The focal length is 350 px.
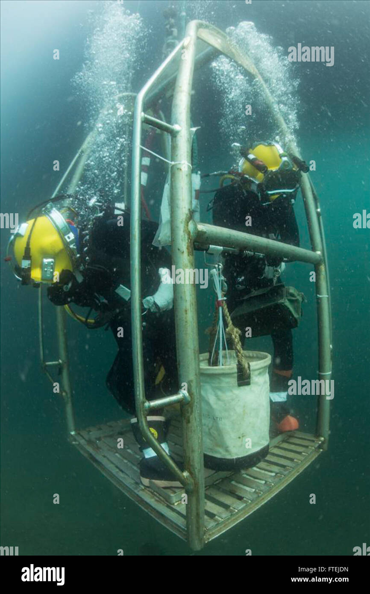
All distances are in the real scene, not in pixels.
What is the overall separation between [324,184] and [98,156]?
5317 mm

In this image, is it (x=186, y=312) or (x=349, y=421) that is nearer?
(x=186, y=312)

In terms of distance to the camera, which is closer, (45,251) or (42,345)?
(45,251)

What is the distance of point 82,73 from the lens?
11.2 metres

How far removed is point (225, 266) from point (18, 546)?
9.01 meters

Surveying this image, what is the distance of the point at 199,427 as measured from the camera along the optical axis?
1.79 meters

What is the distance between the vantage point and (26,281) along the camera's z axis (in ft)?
8.36

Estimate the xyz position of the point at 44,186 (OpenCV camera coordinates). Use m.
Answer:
(-6.24, -4.88, 15.39)

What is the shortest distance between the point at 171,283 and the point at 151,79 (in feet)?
4.37

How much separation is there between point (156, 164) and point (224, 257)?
5475 mm

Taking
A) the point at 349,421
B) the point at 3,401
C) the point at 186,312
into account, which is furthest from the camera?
the point at 3,401

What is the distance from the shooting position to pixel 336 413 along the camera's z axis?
8102 millimetres

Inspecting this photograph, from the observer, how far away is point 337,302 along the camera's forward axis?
26.9 feet

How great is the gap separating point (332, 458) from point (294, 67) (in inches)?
322

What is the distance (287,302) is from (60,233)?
1.99 meters

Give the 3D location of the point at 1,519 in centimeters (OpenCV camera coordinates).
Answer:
(-519, 630, 984)

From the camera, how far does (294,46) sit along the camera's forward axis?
6559 millimetres

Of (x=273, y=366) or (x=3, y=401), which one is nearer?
(x=273, y=366)

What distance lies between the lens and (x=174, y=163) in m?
1.84

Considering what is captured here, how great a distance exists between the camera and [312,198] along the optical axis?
11.7 feet

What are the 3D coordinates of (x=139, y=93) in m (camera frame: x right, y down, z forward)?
(-0.25, -1.10, 1.88)

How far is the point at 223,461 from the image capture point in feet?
7.45

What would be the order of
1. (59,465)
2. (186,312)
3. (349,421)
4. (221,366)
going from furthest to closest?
(59,465), (349,421), (221,366), (186,312)
